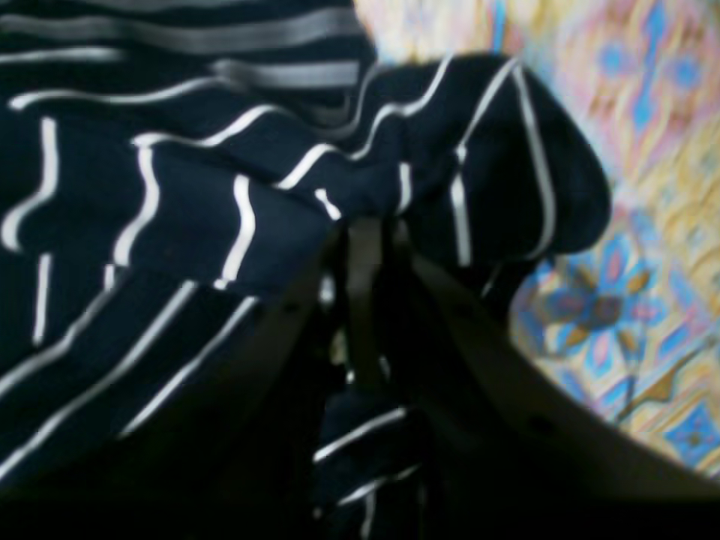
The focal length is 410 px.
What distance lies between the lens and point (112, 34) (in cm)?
17.0

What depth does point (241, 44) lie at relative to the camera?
174 millimetres

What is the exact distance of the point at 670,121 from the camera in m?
0.212

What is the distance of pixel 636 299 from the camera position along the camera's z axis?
0.214 metres

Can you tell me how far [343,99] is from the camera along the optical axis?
0.176m

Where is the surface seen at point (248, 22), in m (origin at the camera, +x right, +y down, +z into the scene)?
(-0.047, -0.105, 0.175)

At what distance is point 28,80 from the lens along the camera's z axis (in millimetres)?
164

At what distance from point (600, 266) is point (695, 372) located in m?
0.083

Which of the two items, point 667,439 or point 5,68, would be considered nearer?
point 5,68

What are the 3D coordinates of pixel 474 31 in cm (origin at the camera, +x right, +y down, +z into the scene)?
(5.7, -11.8, 20.0)

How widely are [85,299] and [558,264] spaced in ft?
0.718

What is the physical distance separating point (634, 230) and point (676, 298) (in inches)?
1.77

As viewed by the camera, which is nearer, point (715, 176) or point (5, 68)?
point (5, 68)

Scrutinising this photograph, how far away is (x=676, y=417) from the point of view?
0.219m

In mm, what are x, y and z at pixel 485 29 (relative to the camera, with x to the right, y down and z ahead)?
(62, -119, 201)

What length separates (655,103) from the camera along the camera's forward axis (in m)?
0.211

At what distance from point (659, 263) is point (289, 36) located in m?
0.218

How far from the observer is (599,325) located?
0.213m

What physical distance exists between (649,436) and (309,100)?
0.809ft

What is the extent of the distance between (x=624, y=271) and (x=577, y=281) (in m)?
0.027
